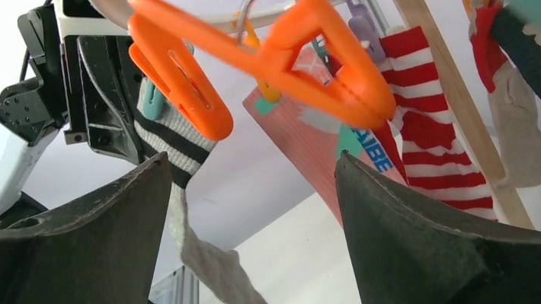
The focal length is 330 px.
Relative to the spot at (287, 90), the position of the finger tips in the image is lower.
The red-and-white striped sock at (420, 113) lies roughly 21.7 centimeters from the fingertips.
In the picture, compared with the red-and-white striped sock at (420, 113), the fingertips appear lower.
